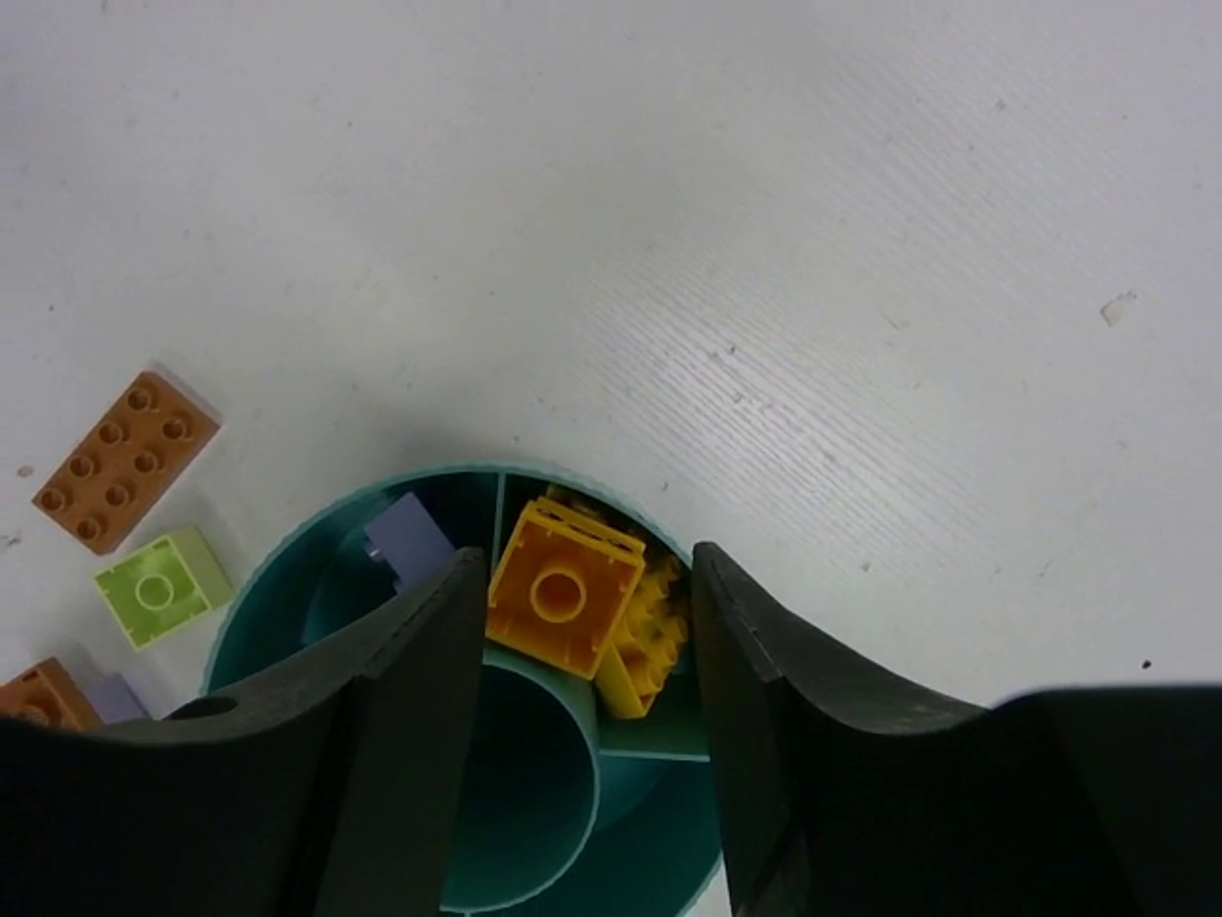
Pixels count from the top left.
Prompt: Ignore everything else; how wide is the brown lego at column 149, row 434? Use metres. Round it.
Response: 0.03

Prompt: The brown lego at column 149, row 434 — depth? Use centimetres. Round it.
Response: 27

